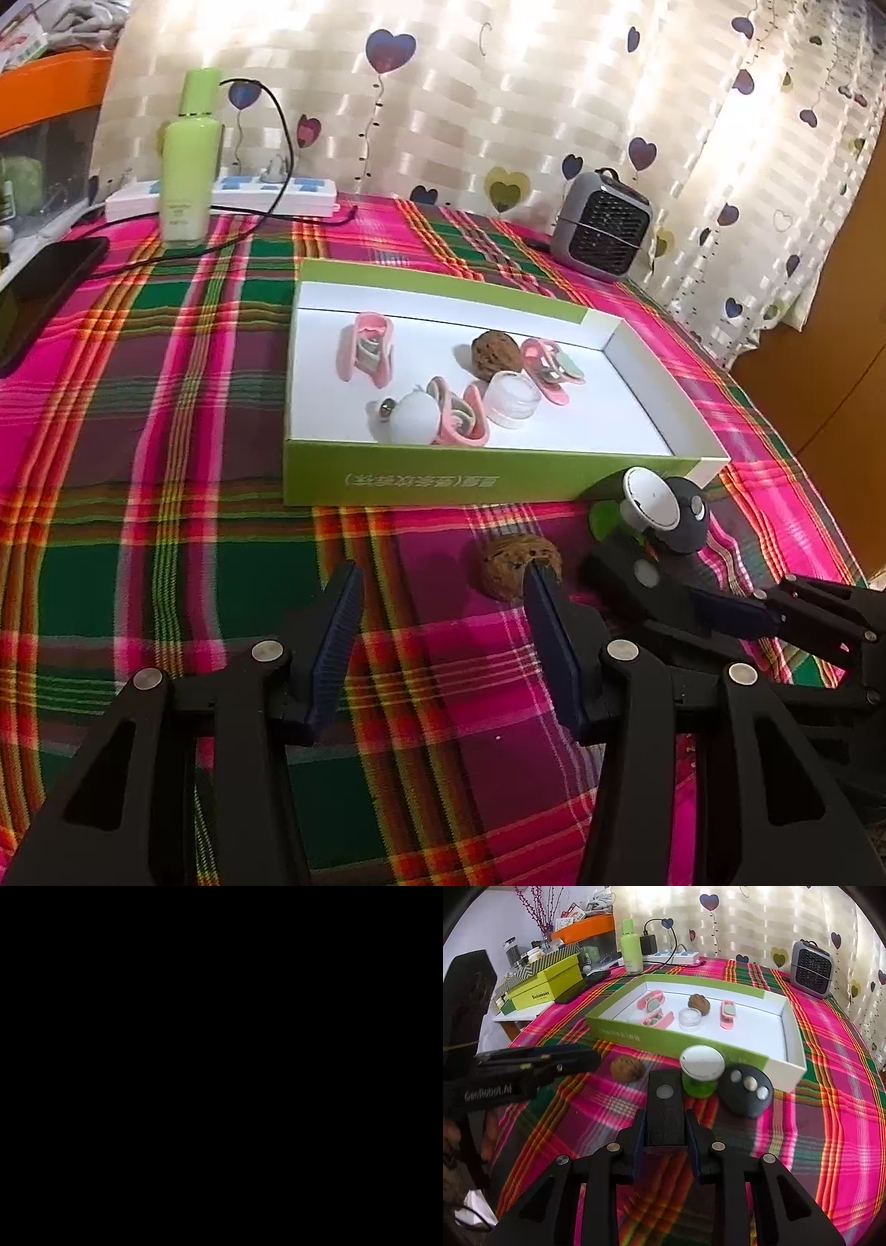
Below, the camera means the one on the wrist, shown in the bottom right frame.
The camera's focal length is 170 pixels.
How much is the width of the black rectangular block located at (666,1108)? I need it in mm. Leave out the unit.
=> 26
